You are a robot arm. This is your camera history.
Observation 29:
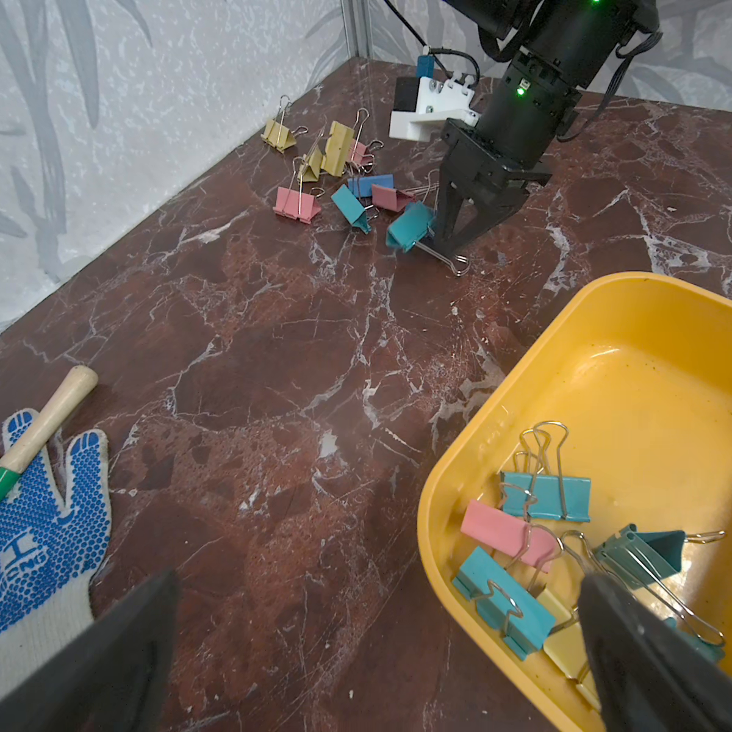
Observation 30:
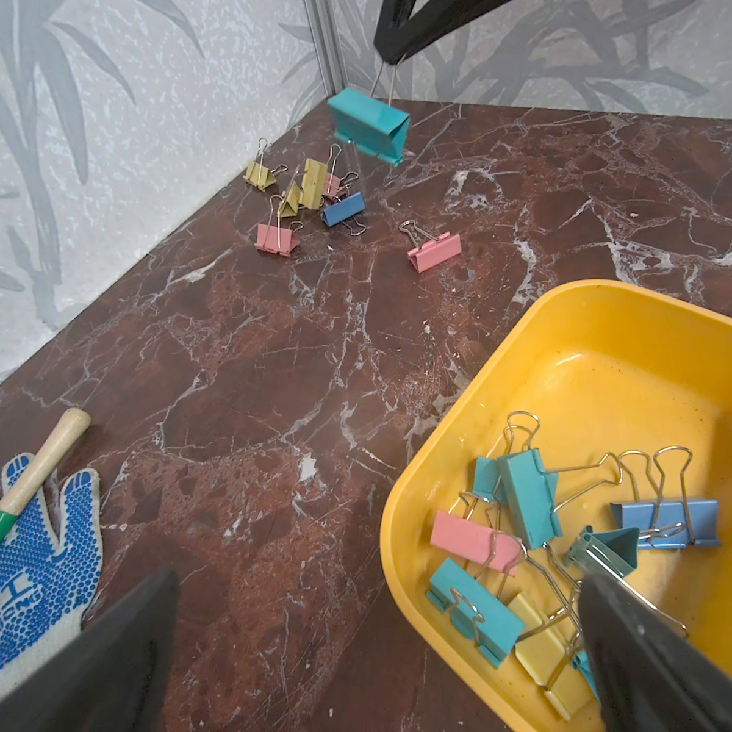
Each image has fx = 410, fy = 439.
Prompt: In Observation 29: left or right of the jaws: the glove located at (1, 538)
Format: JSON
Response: {"result": "left"}

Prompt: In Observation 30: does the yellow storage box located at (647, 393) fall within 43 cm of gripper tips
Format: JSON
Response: {"result": true}

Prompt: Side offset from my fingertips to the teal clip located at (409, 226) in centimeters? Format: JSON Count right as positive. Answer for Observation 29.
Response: {"right_cm": 3.4}

